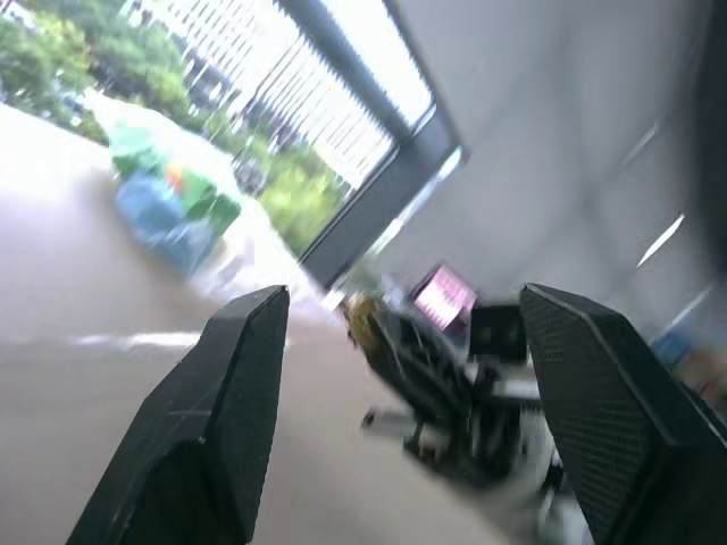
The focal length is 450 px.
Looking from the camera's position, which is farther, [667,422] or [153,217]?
[153,217]

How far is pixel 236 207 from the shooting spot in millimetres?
491

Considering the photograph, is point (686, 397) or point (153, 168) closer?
point (686, 397)

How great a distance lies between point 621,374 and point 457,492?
7.34 inches

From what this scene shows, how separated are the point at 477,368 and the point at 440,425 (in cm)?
4.5

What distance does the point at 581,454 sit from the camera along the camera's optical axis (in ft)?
0.25

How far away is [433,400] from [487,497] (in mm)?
60

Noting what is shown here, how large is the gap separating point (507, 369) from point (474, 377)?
1.9 centimetres

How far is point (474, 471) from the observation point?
0.22 m

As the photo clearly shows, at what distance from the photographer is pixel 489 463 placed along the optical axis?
22.0 cm

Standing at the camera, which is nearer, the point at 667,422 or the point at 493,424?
the point at 667,422

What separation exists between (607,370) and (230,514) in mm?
60

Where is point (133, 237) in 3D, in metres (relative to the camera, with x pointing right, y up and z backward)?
(-0.225, 0.035, -0.438)

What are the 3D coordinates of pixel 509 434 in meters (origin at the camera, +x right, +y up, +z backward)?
(0.075, -0.083, -0.229)

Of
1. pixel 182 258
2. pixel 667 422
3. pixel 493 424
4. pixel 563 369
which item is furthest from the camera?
pixel 182 258

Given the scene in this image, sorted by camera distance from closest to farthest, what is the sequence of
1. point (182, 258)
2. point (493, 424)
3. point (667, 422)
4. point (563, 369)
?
point (667, 422)
point (563, 369)
point (493, 424)
point (182, 258)

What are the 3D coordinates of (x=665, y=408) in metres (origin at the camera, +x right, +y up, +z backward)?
(0.041, -0.018, -0.061)

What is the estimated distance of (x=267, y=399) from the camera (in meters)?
0.08

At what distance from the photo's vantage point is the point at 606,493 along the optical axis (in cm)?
6.8

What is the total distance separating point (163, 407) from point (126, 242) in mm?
415

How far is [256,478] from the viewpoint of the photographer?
7.4cm

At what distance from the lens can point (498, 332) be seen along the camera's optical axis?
26.0 centimetres

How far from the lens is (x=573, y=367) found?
0.261 feet
